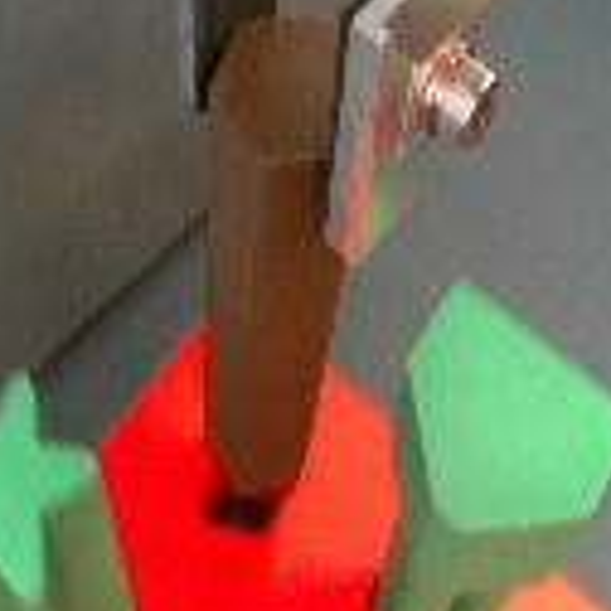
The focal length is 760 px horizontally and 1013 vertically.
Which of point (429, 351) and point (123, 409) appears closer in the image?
point (429, 351)

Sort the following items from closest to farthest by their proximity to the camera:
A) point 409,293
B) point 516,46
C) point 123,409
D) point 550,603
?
1. point 550,603
2. point 123,409
3. point 409,293
4. point 516,46

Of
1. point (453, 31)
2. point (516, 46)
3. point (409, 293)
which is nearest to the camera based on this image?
point (453, 31)

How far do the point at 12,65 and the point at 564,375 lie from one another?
0.791ft

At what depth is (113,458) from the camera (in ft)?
0.826

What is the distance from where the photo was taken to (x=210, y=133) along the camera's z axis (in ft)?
0.501

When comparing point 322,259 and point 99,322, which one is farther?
point 99,322

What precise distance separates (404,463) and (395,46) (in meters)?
0.070

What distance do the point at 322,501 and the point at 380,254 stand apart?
136mm

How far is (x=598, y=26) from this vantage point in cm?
45.3

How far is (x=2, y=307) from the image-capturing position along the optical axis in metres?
0.304

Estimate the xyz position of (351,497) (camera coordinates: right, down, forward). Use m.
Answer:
(0.015, 0.047, 0.252)

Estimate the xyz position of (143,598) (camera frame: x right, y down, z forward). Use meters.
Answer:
(-0.050, 0.068, 0.232)

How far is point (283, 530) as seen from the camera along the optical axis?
0.807 feet

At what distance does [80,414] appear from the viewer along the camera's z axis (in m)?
0.315

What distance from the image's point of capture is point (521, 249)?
372mm

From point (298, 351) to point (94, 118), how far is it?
0.596ft

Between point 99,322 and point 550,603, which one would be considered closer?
point 550,603

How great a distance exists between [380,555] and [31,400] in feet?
0.437

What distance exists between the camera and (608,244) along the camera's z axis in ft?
1.237

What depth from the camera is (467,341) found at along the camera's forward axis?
15.8 centimetres

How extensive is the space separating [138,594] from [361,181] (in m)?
0.146

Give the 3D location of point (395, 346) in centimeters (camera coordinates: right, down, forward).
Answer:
(3.9, 1.4, 34.2)
